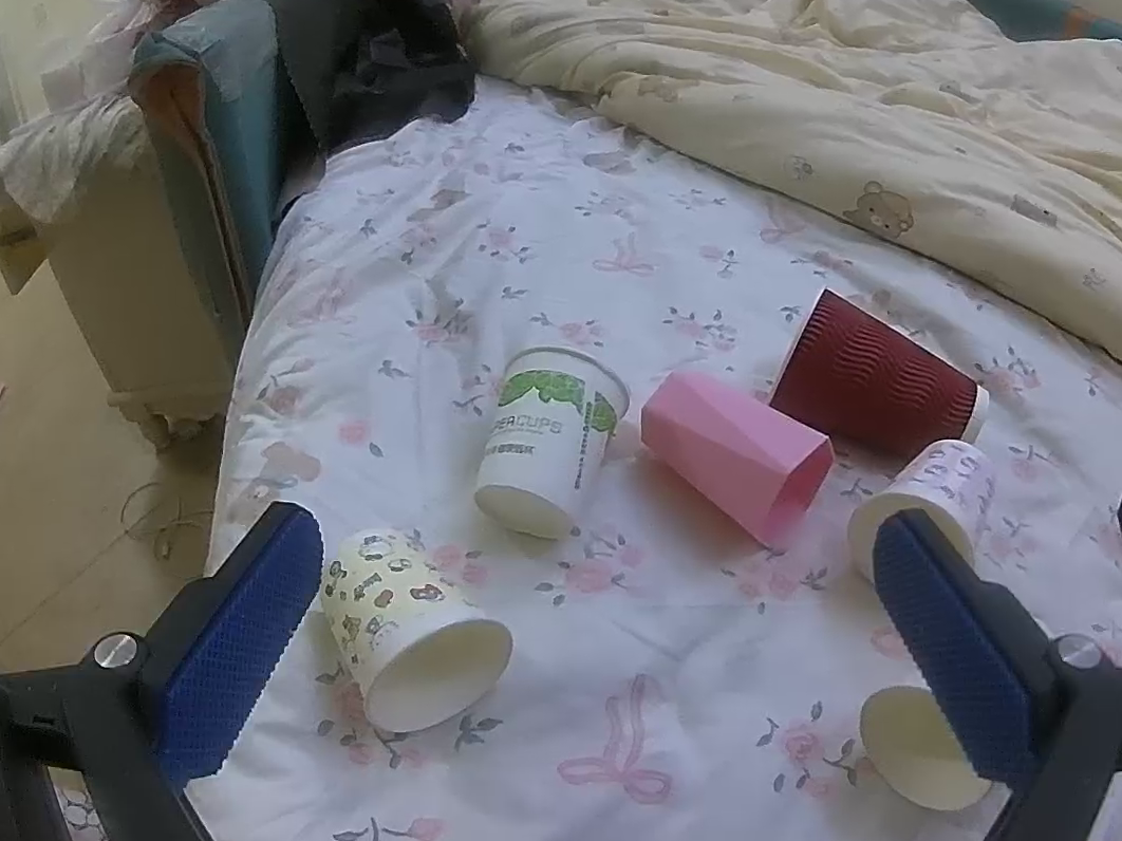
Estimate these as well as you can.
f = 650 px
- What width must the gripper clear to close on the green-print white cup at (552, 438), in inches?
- About 2.3 in across.
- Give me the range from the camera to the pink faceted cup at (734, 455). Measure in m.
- Around 0.310 m.
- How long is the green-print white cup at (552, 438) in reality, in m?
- It measures roughly 0.096 m.
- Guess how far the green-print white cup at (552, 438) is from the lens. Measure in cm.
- 30.6 cm or so.
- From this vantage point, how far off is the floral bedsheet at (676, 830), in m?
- It's 0.203 m away.
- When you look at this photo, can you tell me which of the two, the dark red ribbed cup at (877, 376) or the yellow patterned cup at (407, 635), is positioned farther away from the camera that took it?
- The dark red ribbed cup is the farther one.
